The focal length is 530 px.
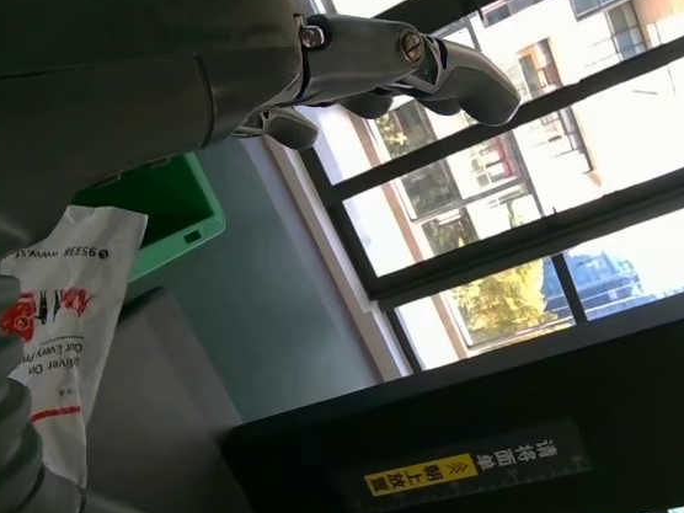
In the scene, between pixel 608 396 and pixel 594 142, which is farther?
pixel 594 142

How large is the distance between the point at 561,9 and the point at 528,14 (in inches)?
6.40

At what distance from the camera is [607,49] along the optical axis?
8.424ft

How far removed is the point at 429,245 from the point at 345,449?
2.735 m

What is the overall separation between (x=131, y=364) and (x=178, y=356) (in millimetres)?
57

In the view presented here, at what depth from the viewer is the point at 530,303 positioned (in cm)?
316.0

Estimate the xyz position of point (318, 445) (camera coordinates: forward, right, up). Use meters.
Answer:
(0.436, -0.019, -0.154)

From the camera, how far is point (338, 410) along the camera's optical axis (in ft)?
1.413

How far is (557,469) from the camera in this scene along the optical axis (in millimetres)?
380

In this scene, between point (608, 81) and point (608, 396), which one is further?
point (608, 81)

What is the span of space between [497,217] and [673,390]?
2.727 metres

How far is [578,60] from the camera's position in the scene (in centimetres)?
262.6

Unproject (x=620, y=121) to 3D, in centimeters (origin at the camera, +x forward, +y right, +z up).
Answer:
(262.9, 143.5, 69.7)

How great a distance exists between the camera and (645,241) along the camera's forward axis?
113.52 inches

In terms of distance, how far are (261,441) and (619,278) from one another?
119.90 inches

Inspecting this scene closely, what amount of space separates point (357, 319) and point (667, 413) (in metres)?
2.646

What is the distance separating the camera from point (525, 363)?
1.195 ft

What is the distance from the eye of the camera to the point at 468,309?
10.716ft

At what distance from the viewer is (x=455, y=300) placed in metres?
3.267

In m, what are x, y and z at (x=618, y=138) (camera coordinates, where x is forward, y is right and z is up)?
(2.657, 1.436, 0.613)

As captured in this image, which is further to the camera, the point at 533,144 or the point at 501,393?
the point at 533,144
